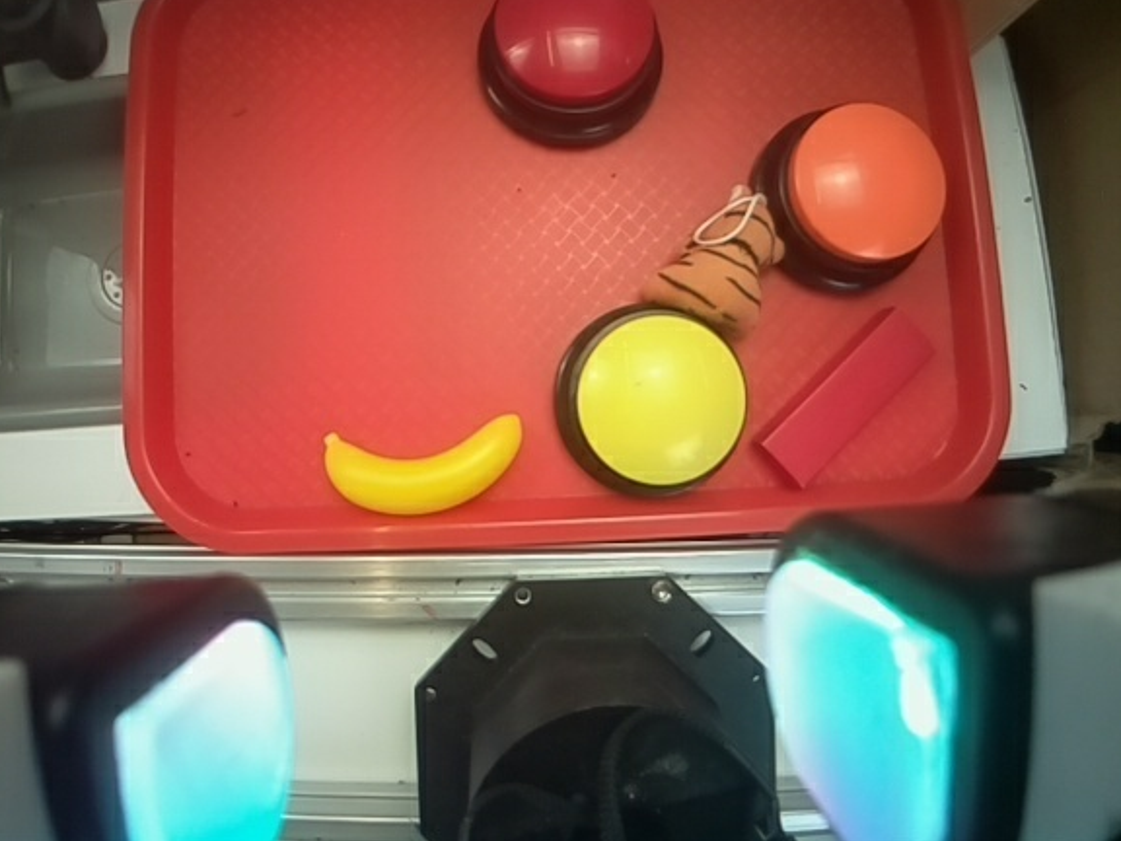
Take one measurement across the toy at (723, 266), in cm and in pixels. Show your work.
Physical size ≈ 4.0 cm
Endpoints: (691, 237), (760, 300)
Size in pixels = √((760 - 691)² + (300 - 237)²) = 93 px
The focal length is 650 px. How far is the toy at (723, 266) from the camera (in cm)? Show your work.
Depth = focal length · physical size / size in pixels = 650 · 4.0 / 93 = 28.0 cm
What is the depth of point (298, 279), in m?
0.300
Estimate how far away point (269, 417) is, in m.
0.295
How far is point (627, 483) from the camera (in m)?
0.276
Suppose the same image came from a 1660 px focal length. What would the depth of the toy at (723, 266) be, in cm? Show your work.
Depth = focal length · physical size / size in pixels = 1660 · 4.0 / 93 = 71.4 cm
